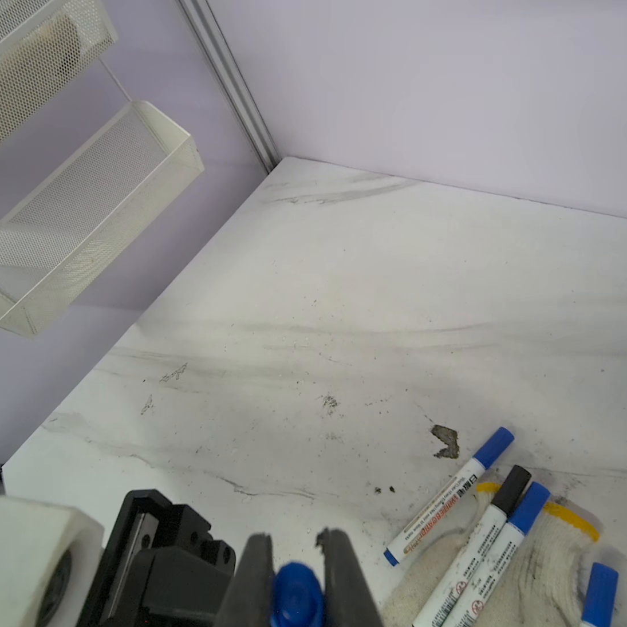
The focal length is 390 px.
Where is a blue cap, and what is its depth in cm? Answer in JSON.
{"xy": [604, 576], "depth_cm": 24.1}
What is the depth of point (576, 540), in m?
0.259
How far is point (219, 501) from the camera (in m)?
0.410
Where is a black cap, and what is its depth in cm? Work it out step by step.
Pixel: (516, 480)
Edges: (499, 509), (524, 469)
Span in pixels = sqrt((524 - 499)^2 + (509 - 469)^2) = 47 px
Actual span: about 3.3 cm
Depth = focal length * actual span / span in pixels = 390 * 3.3 / 47 = 27.4 cm
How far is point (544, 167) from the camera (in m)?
0.395
